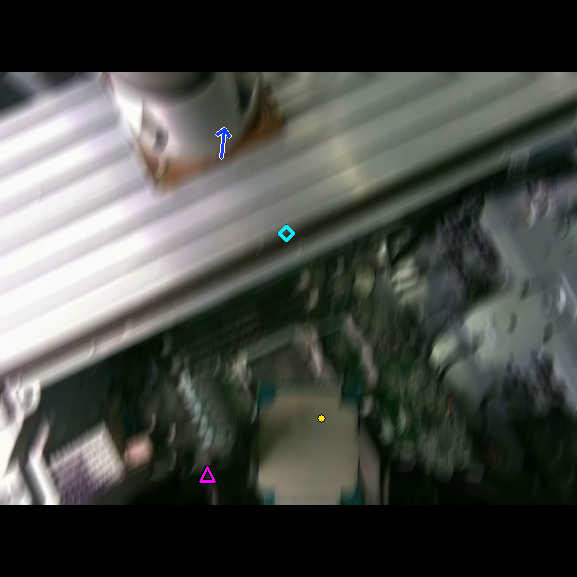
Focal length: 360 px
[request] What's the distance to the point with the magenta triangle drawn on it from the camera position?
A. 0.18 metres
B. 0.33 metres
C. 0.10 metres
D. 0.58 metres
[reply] C.
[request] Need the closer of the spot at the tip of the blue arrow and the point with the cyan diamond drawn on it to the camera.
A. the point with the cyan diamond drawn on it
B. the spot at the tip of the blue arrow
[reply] A.
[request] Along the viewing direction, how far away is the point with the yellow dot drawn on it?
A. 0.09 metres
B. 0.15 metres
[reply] B.
